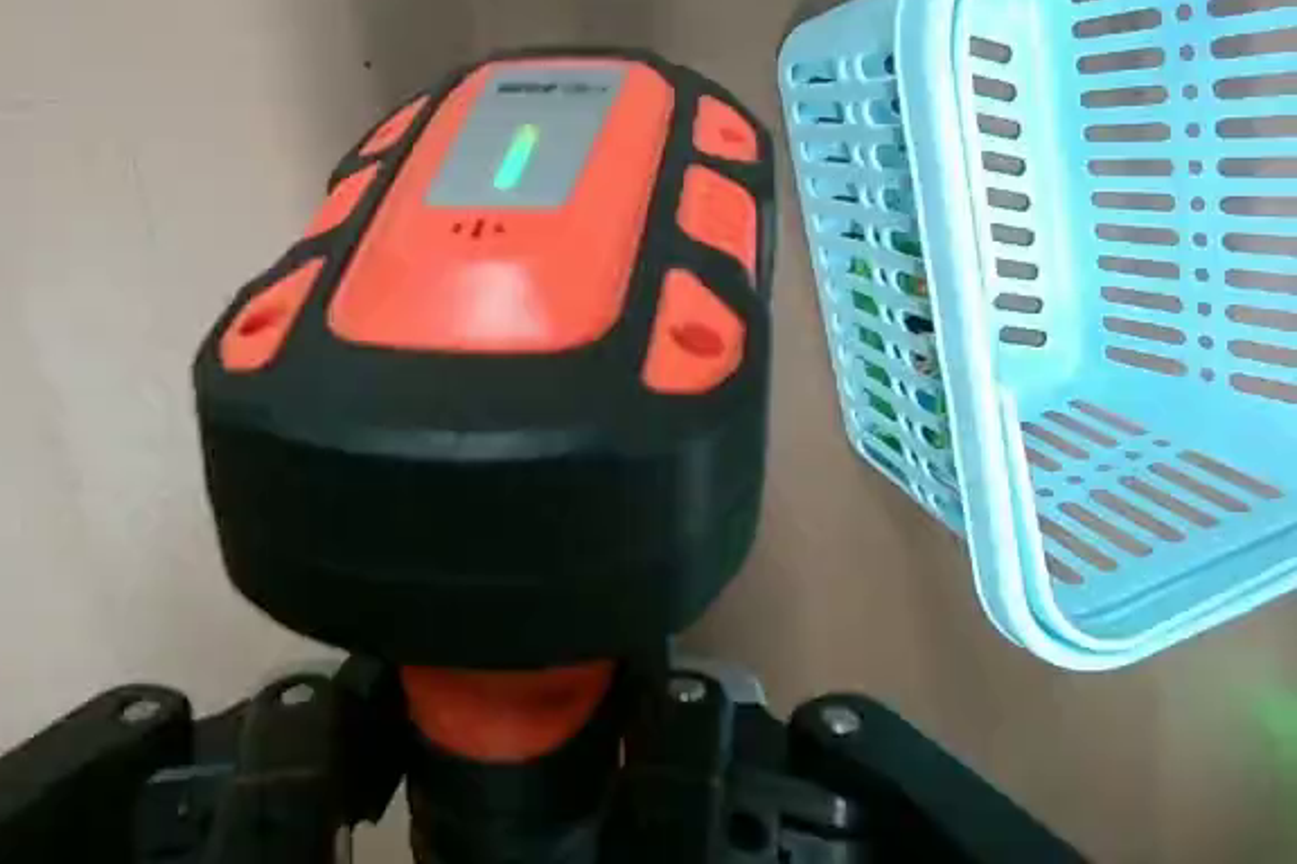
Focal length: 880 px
Q1. From the viewpoint of the camera, is the orange-and-black scanner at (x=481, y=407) to the right or left of the basket at (x=1043, y=129)?
(A) left
(B) right
A1. A

Q2. Does the orange-and-black scanner have a width above 4 inches?
(A) No
(B) Yes
A2. A

Q3. To get to the basket at (x=1043, y=129), what vertical direction in the photo does the orange-and-black scanner need to move in?
(A) down
(B) up
A3. B

Q4. If the robot picked up the basket at (x=1043, y=129) and set it down at the orange-and-black scanner, would the object move farther from the camera or closer to the camera?
(A) farther
(B) closer
A4. B

